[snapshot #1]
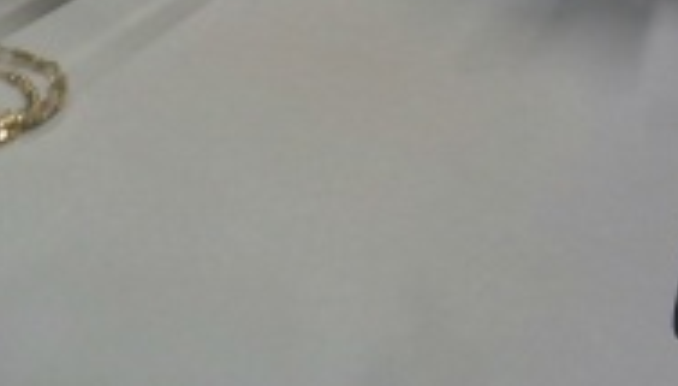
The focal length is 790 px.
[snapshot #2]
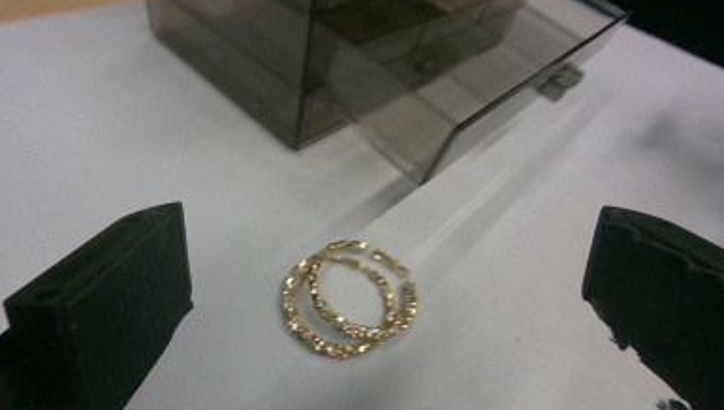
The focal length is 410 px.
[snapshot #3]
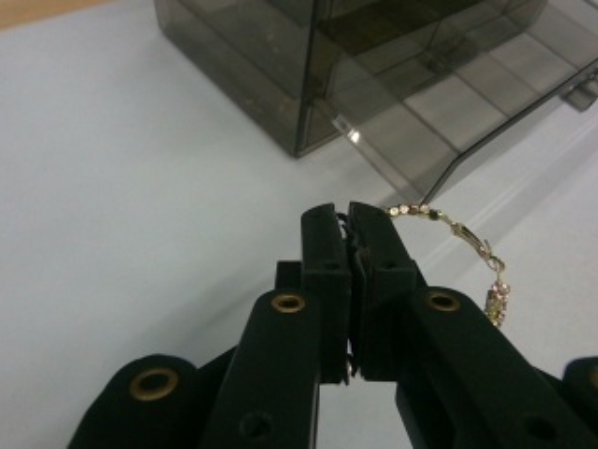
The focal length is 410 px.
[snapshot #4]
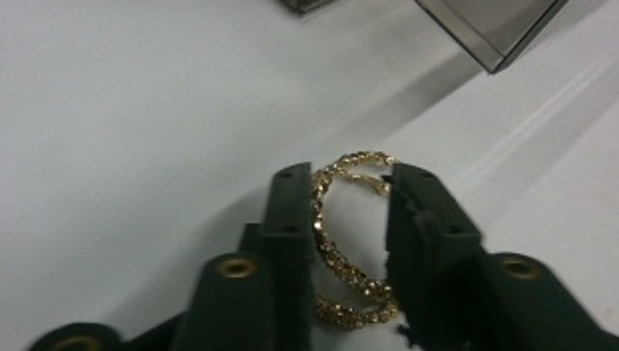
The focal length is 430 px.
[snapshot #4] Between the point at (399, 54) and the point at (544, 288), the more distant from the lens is the point at (399, 54).
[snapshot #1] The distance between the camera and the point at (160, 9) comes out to 289 mm.
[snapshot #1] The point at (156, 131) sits 236 mm from the camera.
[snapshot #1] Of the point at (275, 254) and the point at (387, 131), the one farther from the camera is the point at (387, 131).
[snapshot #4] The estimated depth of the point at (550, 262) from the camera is 124 mm.
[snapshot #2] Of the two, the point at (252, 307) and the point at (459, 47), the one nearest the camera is the point at (252, 307).
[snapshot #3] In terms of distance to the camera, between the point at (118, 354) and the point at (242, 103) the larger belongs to the point at (242, 103).
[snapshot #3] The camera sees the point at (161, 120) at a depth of 213 mm.
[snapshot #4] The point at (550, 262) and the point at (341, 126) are 73 mm apart.
